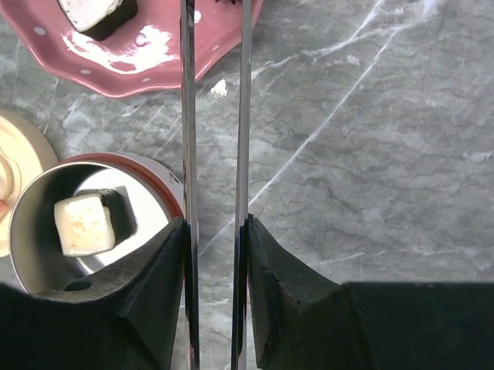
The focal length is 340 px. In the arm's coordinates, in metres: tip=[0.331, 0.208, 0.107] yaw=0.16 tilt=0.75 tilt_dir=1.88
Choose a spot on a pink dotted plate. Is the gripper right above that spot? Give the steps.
Pink dotted plate: pixel (136, 60)
Going straight down, the gripper lands at: (239, 190)
Gap right in the image: about -0.071 m
Gap up in the image: about 0.090 m
Image right, in the arm's axes = (cos(yaw), sin(yaw)) = (cos(0.16), sin(0.16)) = (0.987, 0.159)
Image up, in the arm's axes = (-sin(yaw), cos(yaw)) = (-0.159, 0.987)
Move = gap right * image right + gap up * image up = -0.071 * (0.987, 0.159) + 0.090 * (-0.159, 0.987) = (-0.084, 0.078) m
Target = tip + move = (0.331, 0.208) + (-0.084, 0.078) = (0.247, 0.286) m
Distance to move = sqrt((-0.084)^2 + 0.078^2) = 0.115 m
Lined up (within 0.02 m)? 0.115 >= 0.02, so no
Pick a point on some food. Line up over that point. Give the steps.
Food: pixel (96, 5)
Going straight down, the gripper lands at: (239, 190)
Gap right in the image: about -0.084 m
Gap up in the image: about 0.119 m
Image right, in the arm's axes = (cos(yaw), sin(yaw)) = (cos(0.16), sin(0.16)) = (0.987, 0.159)
Image up, in the arm's axes = (-sin(yaw), cos(yaw)) = (-0.159, 0.987)
Move = gap right * image right + gap up * image up = -0.084 * (0.987, 0.159) + 0.119 * (-0.159, 0.987) = (-0.102, 0.104) m
Target = tip + move = (0.331, 0.208) + (-0.102, 0.104) = (0.229, 0.312) m
Distance to move = sqrt((-0.102)^2 + 0.104^2) = 0.146 m
Lined up already (within 0.02 m)? 0.146 >= 0.02, so no
